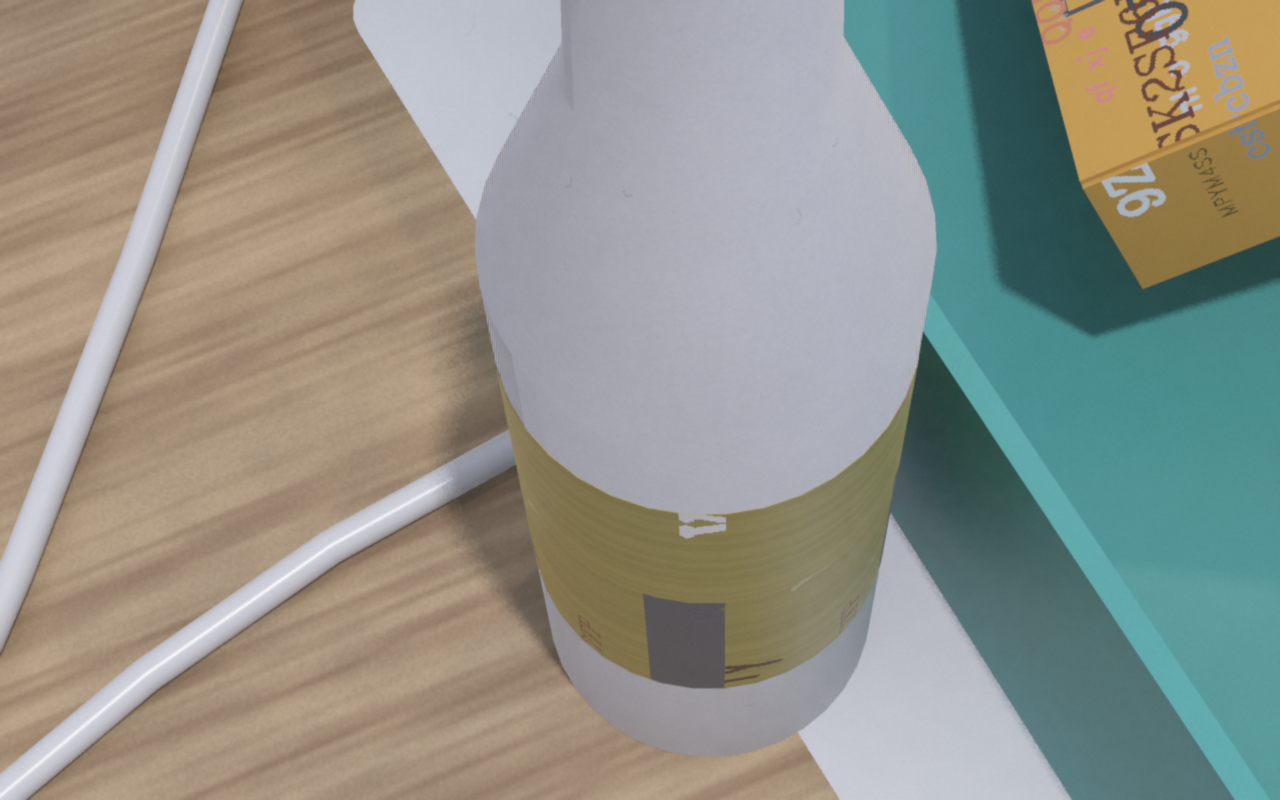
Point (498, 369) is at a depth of 12 inches.
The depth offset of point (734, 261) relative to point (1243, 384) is -7 inches.
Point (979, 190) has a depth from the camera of 17 inches.
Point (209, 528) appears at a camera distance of 17 inches.
